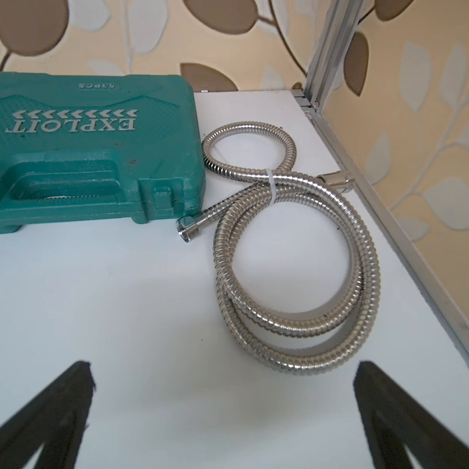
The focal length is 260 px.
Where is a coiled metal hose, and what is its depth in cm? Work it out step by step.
Pixel: (304, 189)
Edges: (219, 128), (341, 363)
Apparent size = √((341 - 219)² + (363 - 128)²) = 265 px
Physical size ≈ 29.3 cm
Depth = focal length · physical size / apparent size = 260 · 29.3 / 265 = 28.7 cm
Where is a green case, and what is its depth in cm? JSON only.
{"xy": [43, 149], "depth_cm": 24.7}
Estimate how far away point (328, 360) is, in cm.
20.6
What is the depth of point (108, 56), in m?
0.399
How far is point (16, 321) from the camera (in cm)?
20.8
